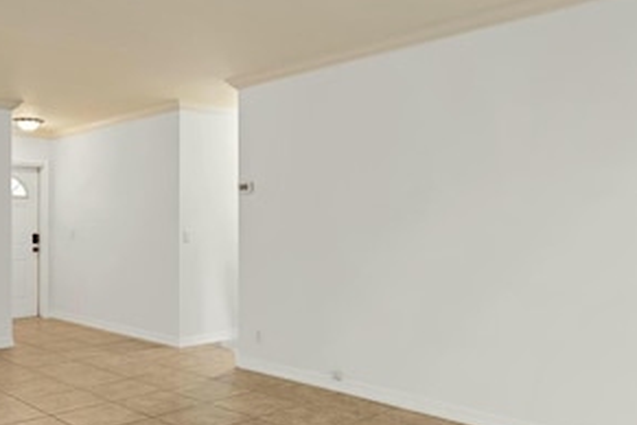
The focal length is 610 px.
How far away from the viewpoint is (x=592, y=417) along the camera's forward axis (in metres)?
3.77

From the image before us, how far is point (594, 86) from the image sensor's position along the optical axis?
382 cm

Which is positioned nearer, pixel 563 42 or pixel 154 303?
pixel 563 42

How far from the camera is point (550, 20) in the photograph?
157 inches

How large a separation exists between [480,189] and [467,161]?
22 centimetres

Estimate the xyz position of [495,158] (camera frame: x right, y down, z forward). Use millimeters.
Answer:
(1087, -335, 4163)

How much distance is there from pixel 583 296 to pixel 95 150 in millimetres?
5658

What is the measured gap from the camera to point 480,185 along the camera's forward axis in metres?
4.21

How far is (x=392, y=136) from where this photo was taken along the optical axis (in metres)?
4.62

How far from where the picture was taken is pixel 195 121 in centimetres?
643

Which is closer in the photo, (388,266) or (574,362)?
(574,362)

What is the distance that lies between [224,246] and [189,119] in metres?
1.46

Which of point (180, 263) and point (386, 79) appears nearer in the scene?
point (386, 79)

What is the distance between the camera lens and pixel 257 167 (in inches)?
215

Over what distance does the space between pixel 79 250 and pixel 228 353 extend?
2.79 meters

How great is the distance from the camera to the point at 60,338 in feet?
21.3

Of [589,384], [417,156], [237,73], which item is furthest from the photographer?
[237,73]

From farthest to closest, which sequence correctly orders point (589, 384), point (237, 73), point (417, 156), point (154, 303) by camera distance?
1. point (154, 303)
2. point (237, 73)
3. point (417, 156)
4. point (589, 384)

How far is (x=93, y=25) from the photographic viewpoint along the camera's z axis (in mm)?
3879

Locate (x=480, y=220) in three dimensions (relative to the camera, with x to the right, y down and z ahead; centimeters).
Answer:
(101, 6, 420)

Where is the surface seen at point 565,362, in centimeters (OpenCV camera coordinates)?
(141, 89, 386)

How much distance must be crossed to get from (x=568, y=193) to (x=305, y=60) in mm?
2199

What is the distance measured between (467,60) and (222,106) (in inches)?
121
